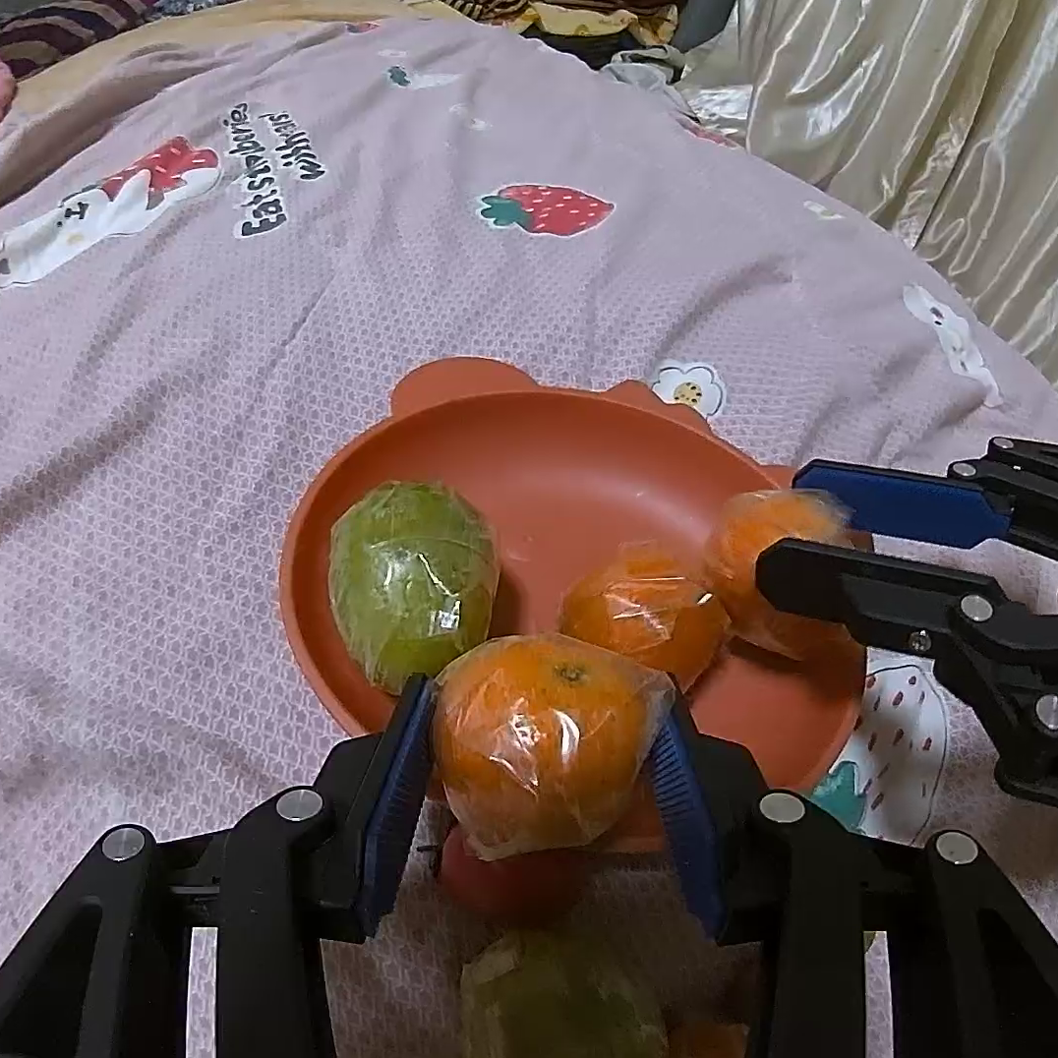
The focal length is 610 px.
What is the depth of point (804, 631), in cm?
13.5
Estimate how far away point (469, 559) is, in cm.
13.5
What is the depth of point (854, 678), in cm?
13.3
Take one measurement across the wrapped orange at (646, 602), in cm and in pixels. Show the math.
True size ≈ 3.8 cm
Endpoints: (587, 576), (728, 640)
Size in the image = √((728 - 587)² + (640 - 576)²) = 155 px
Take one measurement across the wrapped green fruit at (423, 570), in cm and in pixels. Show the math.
True size ≈ 4.2 cm
Endpoints: (333, 617), (492, 536)
Size in the image = √((492 - 333)² + (617 - 536)²) = 178 px
